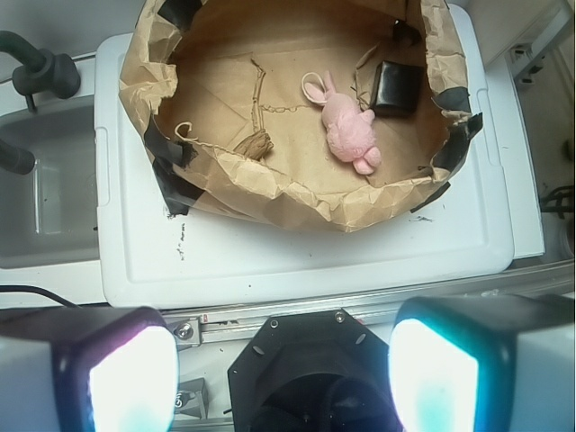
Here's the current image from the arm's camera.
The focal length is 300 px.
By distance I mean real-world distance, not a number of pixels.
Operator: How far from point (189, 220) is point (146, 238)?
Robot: 49 mm.
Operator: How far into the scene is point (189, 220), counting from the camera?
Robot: 299 mm.
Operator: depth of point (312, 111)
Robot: 303 mm.
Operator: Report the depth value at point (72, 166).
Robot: 346 mm.
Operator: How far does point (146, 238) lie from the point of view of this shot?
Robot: 299 mm.
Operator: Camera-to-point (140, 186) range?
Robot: 304 mm.
